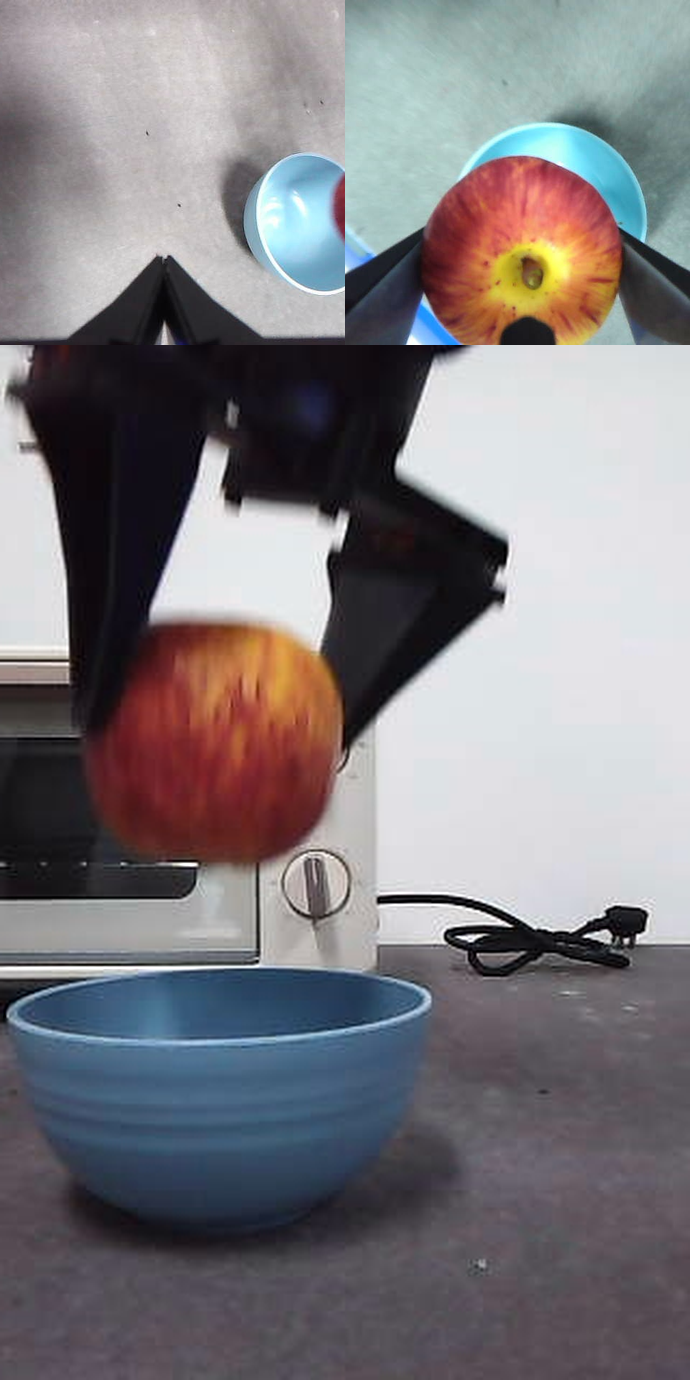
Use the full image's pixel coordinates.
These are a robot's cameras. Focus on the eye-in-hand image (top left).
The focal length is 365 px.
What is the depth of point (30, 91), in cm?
31.2
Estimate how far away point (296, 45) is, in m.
0.42
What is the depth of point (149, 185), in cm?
33.0
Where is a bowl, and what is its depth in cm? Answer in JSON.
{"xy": [294, 227], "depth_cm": 37.0}
